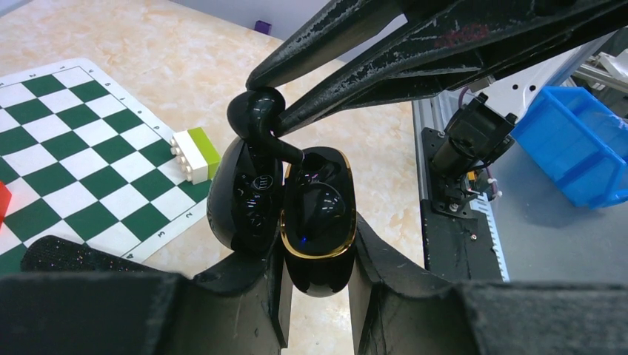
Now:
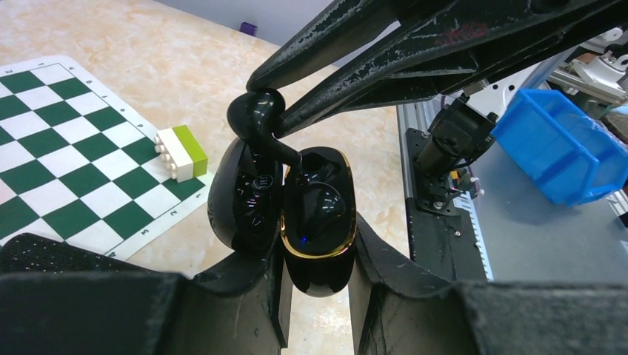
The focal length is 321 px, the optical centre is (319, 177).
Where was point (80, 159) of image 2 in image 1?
[99, 161]
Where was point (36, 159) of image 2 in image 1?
[58, 162]
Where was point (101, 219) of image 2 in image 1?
[120, 221]
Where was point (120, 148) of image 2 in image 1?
[137, 150]
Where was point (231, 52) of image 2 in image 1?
[245, 51]
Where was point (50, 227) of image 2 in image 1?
[72, 229]
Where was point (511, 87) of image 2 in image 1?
[532, 87]
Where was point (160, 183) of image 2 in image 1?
[176, 185]
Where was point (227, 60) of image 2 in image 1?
[242, 60]
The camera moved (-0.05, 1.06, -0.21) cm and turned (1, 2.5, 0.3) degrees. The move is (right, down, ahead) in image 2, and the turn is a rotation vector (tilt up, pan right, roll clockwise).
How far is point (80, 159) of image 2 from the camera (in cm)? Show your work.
In image 1: (99, 161)
Lens distortion: small
Corrected for the turn = (99, 161) rotated by (-1, -2.5, -0.3) degrees = (78, 167)
Parallax in y = 167 - 159 = 8 px, too small to triangulate
Estimated depth ~ 37.8 cm
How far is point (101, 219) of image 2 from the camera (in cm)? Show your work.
In image 1: (120, 221)
Lens distortion: small
Corrected for the turn = (120, 221) rotated by (-1, -2.5, -0.3) degrees = (100, 229)
Parallax in y = 229 - 219 = 10 px
Pixels from centre = 229 - 177 = 52 px
Depth = (focal length * move down - pixels from centre * move ahead) / parallax = (321 * 1.06 - 52 * (-0.21)) / 10 = (340.26 - (-10.92)) / 10 = 351.18 / 10 = 35.1 cm
